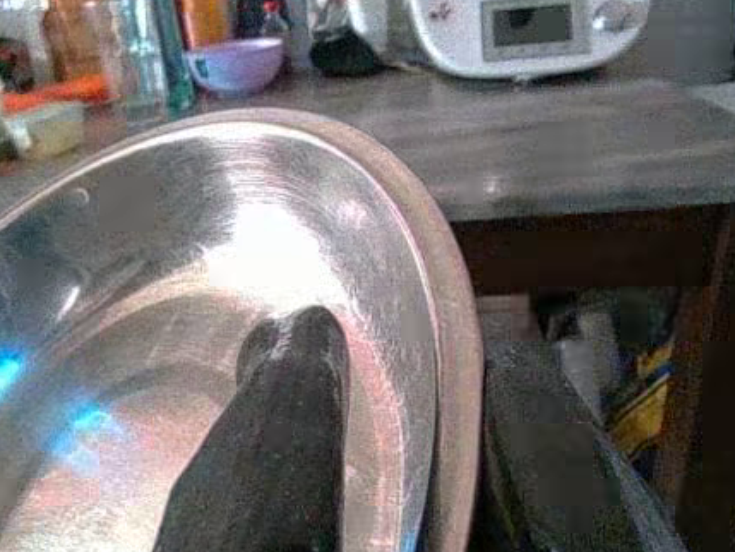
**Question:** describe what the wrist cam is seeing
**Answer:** Dark gripper fingers are at the rim of a shiny metal bowl, with a cluttered grey countertop and a white device with a display behind it.

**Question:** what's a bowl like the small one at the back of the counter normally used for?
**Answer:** holding or serving food

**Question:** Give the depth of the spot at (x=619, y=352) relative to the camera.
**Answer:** 108.3 centimeters.

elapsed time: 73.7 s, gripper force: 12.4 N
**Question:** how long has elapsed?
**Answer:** 73.7 s

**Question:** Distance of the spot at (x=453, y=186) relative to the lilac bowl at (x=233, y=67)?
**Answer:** About 50.8 centimeters.

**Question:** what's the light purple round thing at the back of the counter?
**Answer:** a small bowl

